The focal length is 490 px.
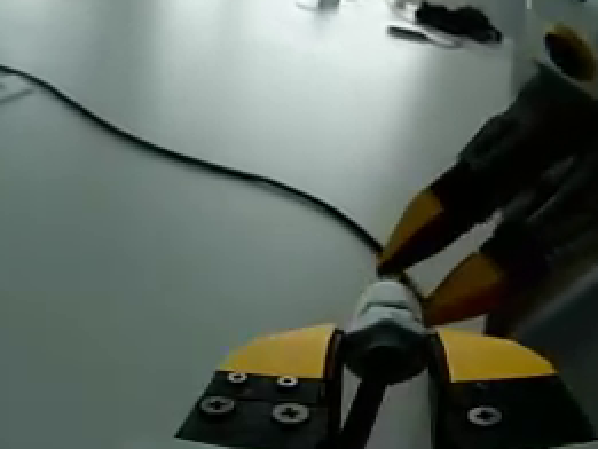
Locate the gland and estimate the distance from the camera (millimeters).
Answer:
(381, 328), 119 millimeters

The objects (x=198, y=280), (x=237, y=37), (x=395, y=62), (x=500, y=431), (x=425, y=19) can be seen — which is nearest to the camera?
(x=500, y=431)

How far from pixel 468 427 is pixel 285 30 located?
3.345 feet

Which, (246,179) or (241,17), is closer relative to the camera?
(246,179)

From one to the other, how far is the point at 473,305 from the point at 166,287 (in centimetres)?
23.4

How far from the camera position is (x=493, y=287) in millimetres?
198

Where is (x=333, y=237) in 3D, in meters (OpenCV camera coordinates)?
(0.032, 0.012, 0.454)

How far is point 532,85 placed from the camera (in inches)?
8.68

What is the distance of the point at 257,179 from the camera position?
1.650ft

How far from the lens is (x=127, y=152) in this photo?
48.8 centimetres

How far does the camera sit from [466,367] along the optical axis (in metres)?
0.096

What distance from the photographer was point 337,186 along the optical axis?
0.528 meters

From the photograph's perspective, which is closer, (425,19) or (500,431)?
(500,431)

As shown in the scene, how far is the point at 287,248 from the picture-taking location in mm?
426

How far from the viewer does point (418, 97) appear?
0.825 metres

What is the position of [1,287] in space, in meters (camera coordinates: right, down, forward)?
(-0.219, 0.058, 0.308)

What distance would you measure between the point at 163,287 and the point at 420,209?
0.694ft

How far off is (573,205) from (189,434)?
0.182 meters
